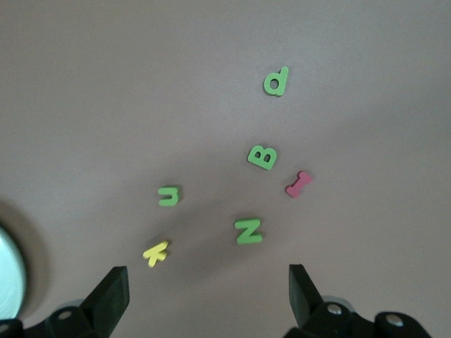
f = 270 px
Operator: Please say distance from gripper finger tip until the small green letter at pixel (263, 158). Use cm.
Robot: That's about 19.0 cm.
